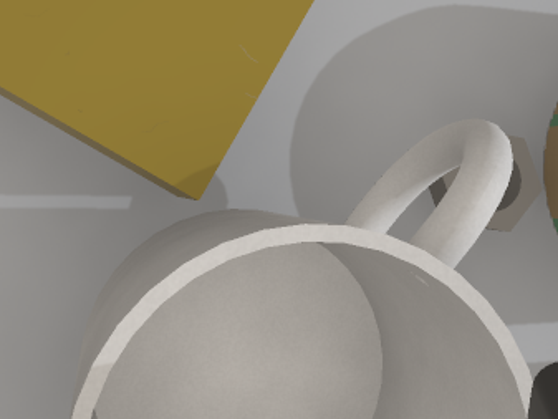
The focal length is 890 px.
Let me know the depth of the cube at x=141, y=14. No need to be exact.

Roughly 0.18 m.

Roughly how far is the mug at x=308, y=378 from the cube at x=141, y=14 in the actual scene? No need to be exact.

Roughly 0.11 m.

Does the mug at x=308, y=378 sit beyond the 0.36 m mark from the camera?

No.

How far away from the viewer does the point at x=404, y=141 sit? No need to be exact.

Roughly 0.25 m.

